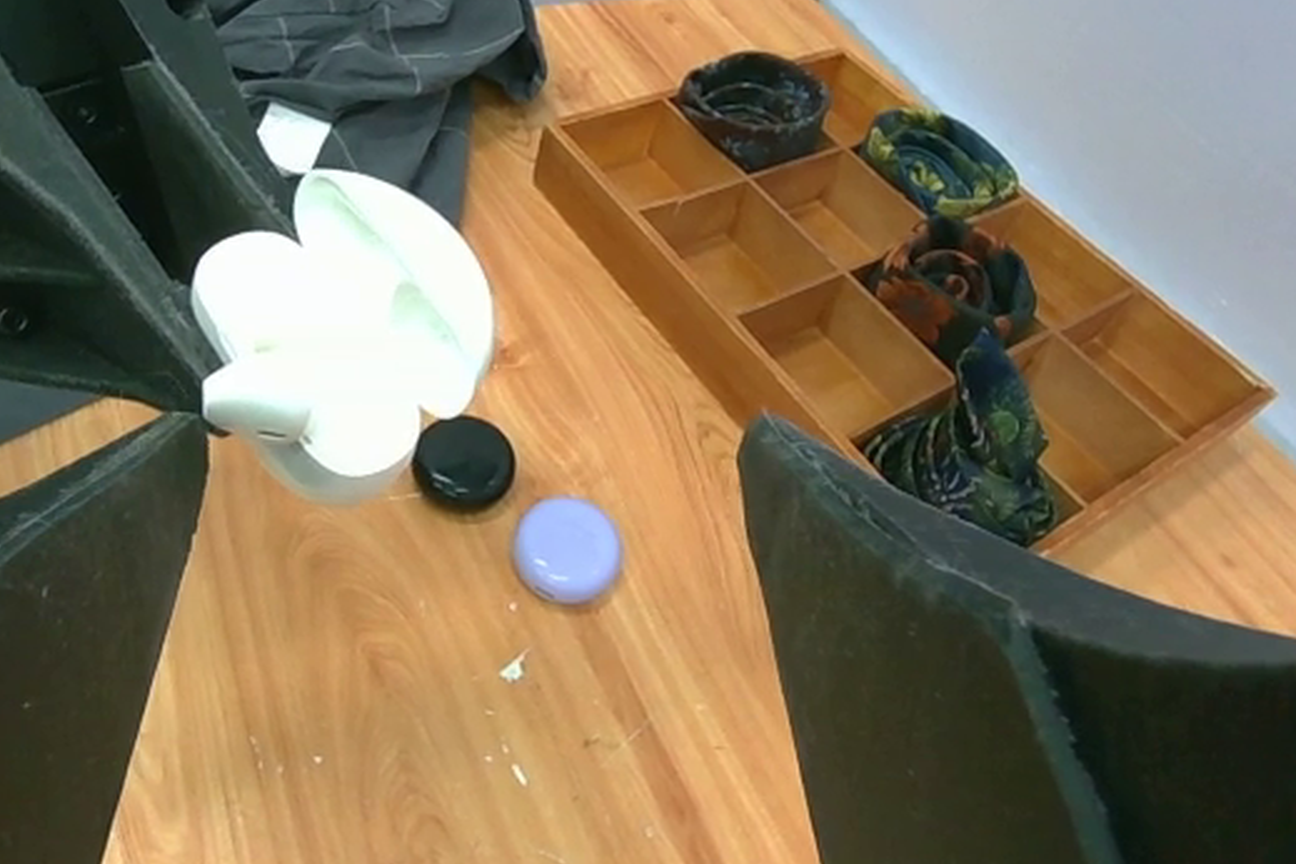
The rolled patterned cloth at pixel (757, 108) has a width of three inches.
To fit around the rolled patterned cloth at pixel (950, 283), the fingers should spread three inches.
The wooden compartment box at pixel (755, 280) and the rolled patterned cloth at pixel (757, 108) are five inches apart.
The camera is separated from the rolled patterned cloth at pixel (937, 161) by twenty-five inches.
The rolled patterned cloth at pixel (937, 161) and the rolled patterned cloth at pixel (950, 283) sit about five inches from each other.
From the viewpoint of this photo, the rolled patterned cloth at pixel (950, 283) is twenty-one inches away.
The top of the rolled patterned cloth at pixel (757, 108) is three inches above the table.
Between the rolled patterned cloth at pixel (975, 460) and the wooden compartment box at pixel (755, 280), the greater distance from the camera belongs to the wooden compartment box.
